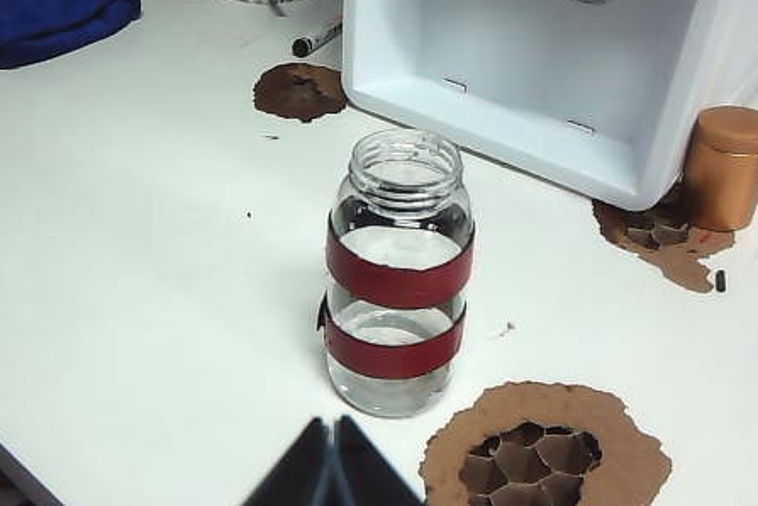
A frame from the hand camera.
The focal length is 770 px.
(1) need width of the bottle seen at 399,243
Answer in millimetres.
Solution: 58 millimetres.
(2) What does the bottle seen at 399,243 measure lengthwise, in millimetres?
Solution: 135 millimetres.
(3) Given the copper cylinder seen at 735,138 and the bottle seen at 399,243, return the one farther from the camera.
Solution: The copper cylinder.
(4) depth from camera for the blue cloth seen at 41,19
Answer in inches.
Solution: 27.0 inches.
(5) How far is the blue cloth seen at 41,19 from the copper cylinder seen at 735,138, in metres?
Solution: 0.557 metres.
